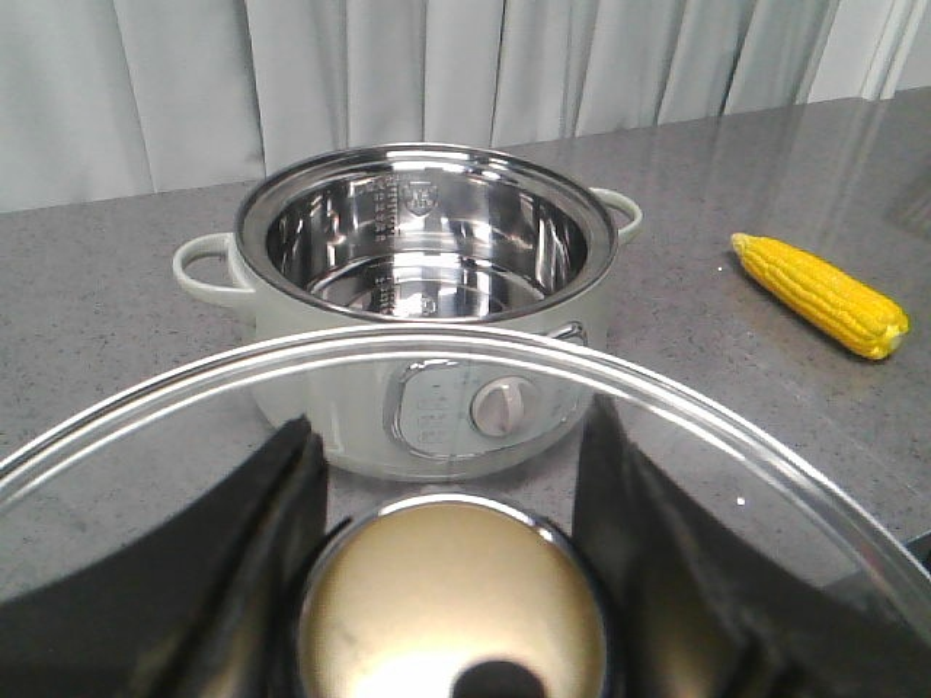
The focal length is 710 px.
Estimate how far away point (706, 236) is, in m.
0.735
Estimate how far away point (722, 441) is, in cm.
17.1
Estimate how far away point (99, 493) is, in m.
0.414
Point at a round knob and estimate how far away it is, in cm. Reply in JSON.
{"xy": [502, 406], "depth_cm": 39.2}
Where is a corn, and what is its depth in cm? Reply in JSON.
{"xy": [841, 306], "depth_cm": 56.5}
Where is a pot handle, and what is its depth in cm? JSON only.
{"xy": [608, 197], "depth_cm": 51.4}
